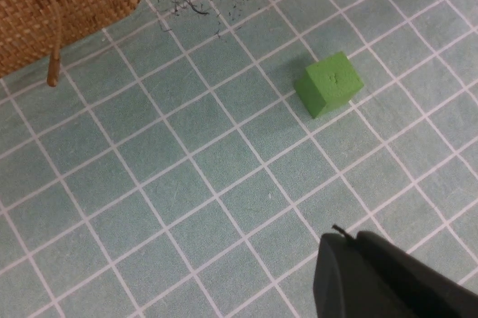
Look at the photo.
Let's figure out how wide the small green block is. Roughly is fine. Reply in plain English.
I'd put it at 5cm.

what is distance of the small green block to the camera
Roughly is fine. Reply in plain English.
Approximately 33cm.

